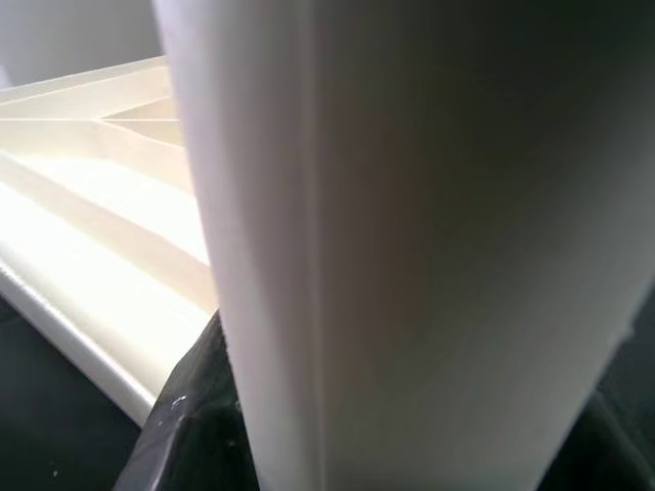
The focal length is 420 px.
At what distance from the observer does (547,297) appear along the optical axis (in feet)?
0.168

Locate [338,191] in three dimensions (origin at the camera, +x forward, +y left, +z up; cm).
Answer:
(4.7, -0.1, 0.6)

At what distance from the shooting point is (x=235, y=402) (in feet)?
0.202

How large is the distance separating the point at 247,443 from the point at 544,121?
0.059 meters

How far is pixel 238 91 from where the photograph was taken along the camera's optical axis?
4.6 centimetres

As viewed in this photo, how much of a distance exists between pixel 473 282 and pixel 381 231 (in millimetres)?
13

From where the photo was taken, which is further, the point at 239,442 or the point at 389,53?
the point at 239,442

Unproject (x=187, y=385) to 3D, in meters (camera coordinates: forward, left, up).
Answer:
(0.062, 0.021, -0.022)

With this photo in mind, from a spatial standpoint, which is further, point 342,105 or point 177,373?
point 177,373

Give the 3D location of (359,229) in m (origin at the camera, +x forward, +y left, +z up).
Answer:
(0.048, -0.004, 0.001)

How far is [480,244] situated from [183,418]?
0.150ft

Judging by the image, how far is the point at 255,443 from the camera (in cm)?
6.4

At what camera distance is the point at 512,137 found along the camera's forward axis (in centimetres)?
4.4

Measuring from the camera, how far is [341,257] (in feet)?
0.164

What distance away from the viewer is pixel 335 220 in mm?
48

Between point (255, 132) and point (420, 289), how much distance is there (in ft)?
0.088

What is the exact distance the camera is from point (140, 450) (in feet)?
0.184

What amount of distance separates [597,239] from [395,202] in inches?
0.99

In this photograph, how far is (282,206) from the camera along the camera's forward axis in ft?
0.163

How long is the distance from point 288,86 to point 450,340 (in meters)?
0.037

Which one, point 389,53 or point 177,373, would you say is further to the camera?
point 177,373
